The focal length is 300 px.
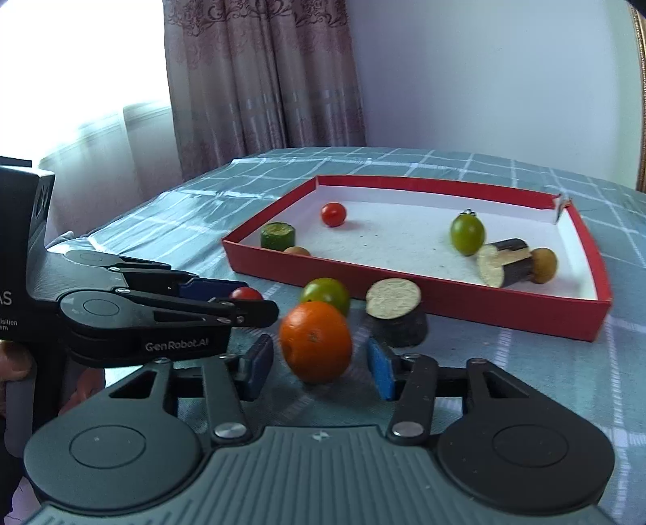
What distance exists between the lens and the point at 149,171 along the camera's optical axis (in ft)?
2.979

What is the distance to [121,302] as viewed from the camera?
12.2 centimetres

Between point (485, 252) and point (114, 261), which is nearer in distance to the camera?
point (114, 261)

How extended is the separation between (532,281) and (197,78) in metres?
1.112

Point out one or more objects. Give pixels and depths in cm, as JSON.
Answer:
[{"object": "box", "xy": [484, 299], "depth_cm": 16.3}]

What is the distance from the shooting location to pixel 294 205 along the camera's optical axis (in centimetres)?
35.4

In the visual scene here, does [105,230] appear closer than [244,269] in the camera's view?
No

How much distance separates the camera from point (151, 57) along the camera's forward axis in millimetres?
741

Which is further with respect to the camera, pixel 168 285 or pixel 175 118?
pixel 175 118

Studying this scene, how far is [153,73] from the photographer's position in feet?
2.539

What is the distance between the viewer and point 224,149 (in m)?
1.012

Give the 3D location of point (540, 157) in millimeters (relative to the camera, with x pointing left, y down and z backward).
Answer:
(-786, -396, -808)

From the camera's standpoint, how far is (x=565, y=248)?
0.224 meters

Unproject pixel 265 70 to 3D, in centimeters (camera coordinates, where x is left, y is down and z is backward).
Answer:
(19.7, -72.9, -93.0)

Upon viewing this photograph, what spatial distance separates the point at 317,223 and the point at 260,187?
0.697ft

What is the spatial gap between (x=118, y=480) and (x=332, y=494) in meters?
0.039

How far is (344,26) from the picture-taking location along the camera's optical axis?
1.064 m

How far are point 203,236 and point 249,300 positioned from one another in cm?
20.7
